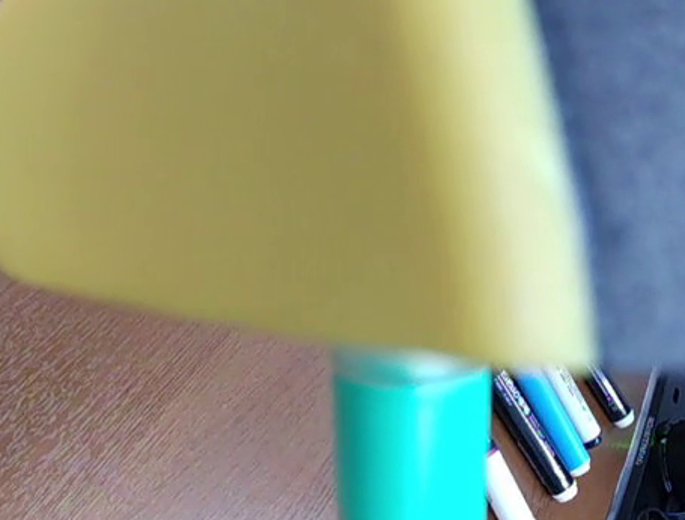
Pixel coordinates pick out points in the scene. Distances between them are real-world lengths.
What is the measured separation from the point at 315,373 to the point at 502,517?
0.379ft

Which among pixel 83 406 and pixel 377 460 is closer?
pixel 377 460

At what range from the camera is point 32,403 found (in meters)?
0.199

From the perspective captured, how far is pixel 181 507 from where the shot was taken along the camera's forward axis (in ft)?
0.701

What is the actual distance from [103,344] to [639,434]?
33.3 centimetres

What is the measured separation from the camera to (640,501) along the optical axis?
0.335 m

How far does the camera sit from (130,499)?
0.205 m

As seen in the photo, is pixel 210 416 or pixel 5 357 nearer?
pixel 5 357

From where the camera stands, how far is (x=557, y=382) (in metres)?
0.331

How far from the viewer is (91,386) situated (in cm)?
21.4

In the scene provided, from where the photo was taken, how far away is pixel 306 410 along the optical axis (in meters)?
0.260

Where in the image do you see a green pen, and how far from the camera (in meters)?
(413, 510), 0.050 meters

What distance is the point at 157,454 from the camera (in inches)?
8.57

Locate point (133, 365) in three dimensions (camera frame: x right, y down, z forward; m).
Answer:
(-0.079, 0.039, 0.228)

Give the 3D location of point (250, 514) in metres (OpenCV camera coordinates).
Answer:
(-0.037, 0.096, 0.227)

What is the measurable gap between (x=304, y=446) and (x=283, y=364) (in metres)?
0.035

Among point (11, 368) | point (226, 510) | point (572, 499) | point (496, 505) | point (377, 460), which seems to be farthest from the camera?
point (572, 499)

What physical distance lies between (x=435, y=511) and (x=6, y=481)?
188mm
